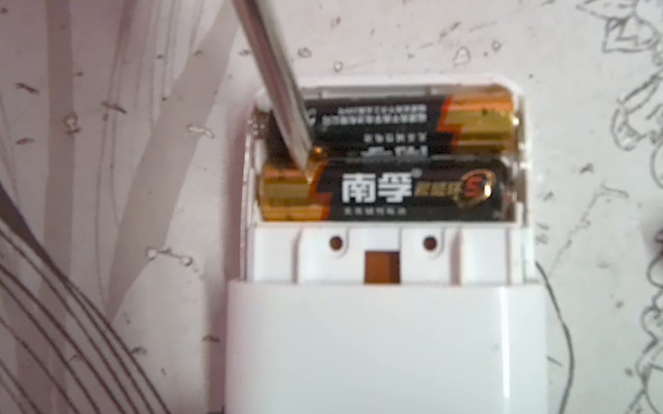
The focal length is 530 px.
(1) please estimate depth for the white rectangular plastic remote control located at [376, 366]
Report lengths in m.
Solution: around 0.087 m
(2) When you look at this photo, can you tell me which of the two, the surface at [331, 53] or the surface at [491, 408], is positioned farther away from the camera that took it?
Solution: the surface at [331, 53]
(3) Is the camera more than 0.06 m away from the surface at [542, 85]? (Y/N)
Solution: Y
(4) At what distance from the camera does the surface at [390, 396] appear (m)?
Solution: around 0.087 m
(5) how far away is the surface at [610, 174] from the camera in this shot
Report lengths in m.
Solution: around 0.096 m
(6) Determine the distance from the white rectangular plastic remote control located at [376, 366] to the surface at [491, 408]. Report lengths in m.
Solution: around 0.019 m
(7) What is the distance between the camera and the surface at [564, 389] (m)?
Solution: around 0.098 m
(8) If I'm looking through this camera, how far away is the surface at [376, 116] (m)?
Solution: around 0.090 m
